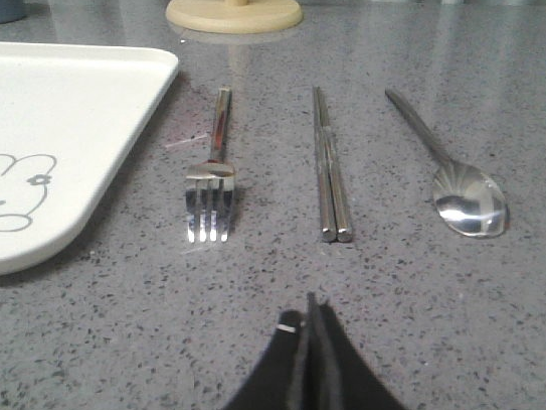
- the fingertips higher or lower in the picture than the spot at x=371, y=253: lower
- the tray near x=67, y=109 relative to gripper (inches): left by 6.3, then up by 0.7, then forward by 9.3
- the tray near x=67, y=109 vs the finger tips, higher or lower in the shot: higher
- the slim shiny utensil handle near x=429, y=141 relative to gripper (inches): right by 3.0, then up by 0.1, then forward by 8.1
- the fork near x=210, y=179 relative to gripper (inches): left by 1.8, then up by 0.1, then forward by 4.9
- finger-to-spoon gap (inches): 6.5
